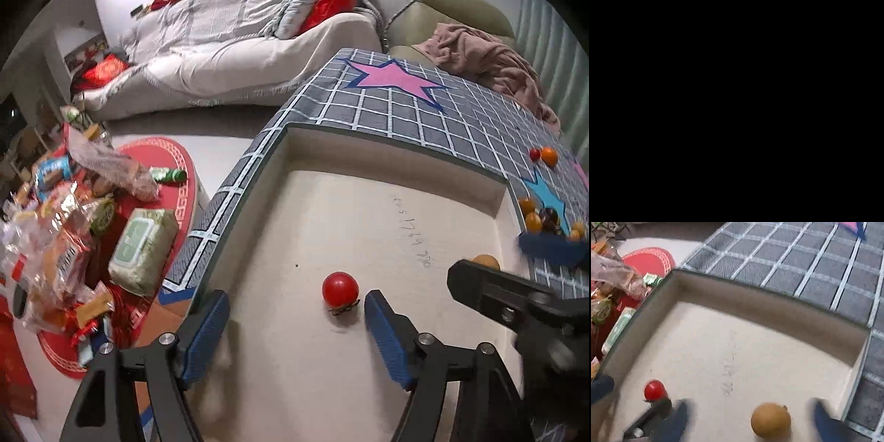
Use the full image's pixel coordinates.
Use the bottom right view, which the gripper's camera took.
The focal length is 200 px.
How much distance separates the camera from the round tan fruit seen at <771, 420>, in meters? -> 0.119 meters from the camera.
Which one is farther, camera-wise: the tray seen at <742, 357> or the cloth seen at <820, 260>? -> Looks like the cloth.
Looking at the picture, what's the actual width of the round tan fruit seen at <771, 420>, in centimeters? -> About 2.6 centimeters, judging by the image.
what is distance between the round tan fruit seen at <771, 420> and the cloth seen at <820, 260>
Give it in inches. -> Roughly 7.2 inches in a straight line.
